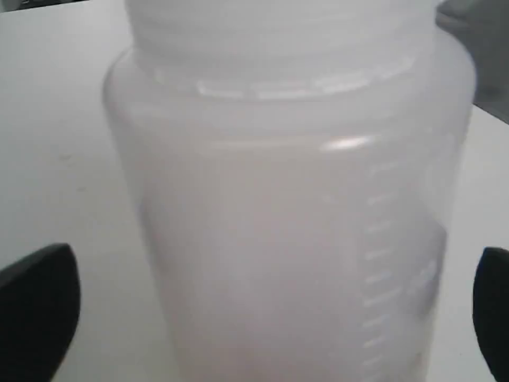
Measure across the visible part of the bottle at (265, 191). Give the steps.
Real size ≈ 20.8 cm
Endpoints: (130, 191), (452, 191)
Size in the image = 452 − 130 = 322 px
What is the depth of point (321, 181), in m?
0.315
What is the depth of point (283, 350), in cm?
20.9
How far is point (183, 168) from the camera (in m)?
0.333
